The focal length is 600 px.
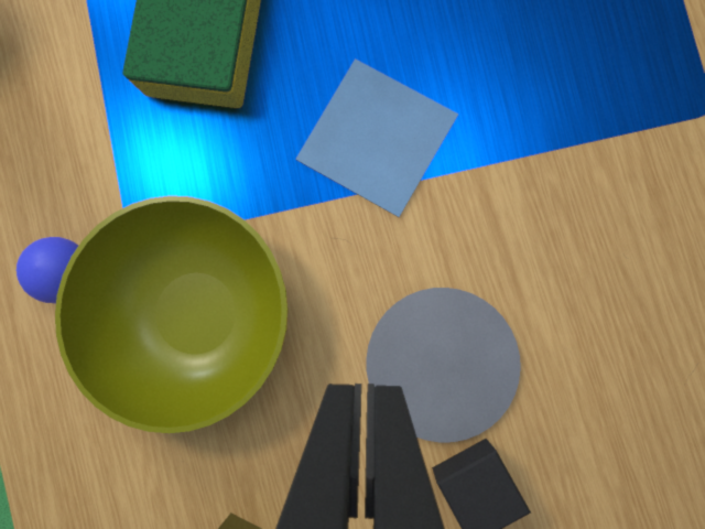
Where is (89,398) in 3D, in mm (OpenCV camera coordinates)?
(-141, 72, 319)

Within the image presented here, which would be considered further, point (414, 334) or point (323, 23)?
point (323, 23)

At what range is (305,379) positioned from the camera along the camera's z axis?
1.183ft

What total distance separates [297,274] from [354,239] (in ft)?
0.134

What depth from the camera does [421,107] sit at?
370 millimetres

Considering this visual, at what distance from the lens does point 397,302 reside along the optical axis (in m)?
0.358

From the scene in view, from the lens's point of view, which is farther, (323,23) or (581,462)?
(323,23)

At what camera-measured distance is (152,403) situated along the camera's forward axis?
340 mm

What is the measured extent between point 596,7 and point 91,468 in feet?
1.383

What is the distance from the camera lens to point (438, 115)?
0.368 m

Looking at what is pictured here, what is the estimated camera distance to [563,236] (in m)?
0.360

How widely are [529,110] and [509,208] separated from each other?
0.205ft

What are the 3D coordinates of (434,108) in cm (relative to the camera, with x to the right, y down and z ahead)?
(5.1, -9.6, 36.9)

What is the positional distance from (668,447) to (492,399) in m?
0.104

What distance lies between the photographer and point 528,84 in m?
0.370

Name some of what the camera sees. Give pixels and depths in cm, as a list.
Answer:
- ball (44,267): 33.6 cm
- coaster (446,362): 35.3 cm
- bowl (171,314): 36.5 cm
- cube (480,488): 31.4 cm
- sponge (192,50): 34.9 cm
- tile (377,138): 36.9 cm

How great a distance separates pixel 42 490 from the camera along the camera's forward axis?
0.364 meters
